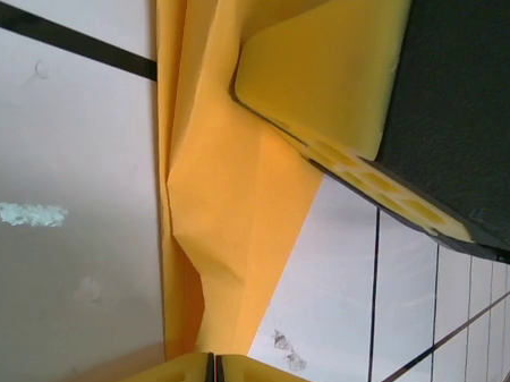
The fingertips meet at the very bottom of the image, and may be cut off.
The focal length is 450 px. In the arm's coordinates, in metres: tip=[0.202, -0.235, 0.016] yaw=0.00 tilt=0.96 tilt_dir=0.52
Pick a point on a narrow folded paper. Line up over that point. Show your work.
Narrow folded paper: pixel (234, 163)
Spot straight below the gripper: (181, 363)
Offset right in the image ~ 0.017 m
Offset up in the image ~ 0.045 m
Image right, in the arm's axes = (cos(yaw), sin(yaw)) = (cos(0.00), sin(0.00)) = (1.000, 0.000)
Image up, in the arm's axes = (-sin(yaw), cos(yaw)) = (0.000, 1.000)
Move = offset right * image right + offset up * image up = 0.017 * (1.000, 0.000) + 0.045 * (0.000, 1.000) = (0.017, 0.045) m
Target = tip + move = (0.202, -0.235) + (0.017, 0.045) = (0.219, -0.190) m
Distance to move = sqrt(0.017**2 + 0.045**2) = 0.048 m
Already lined up (within 0.02 m)? 0.048 >= 0.02, so no
